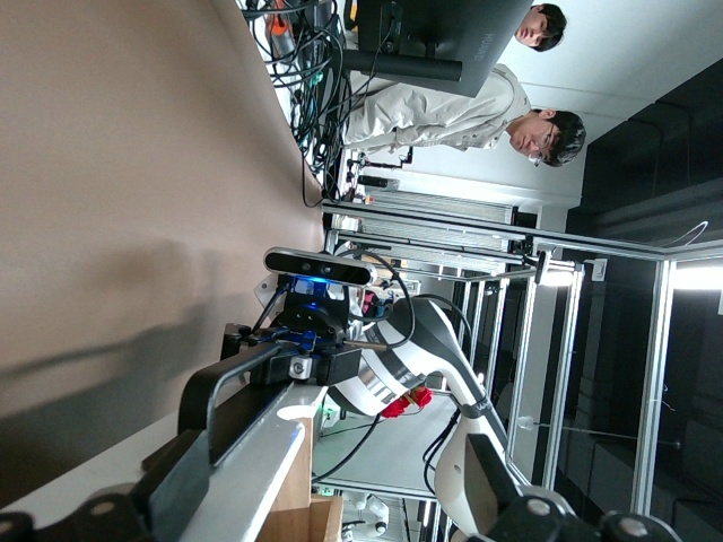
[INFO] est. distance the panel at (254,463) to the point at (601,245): 1487 mm.
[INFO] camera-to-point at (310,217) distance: 1309 mm.
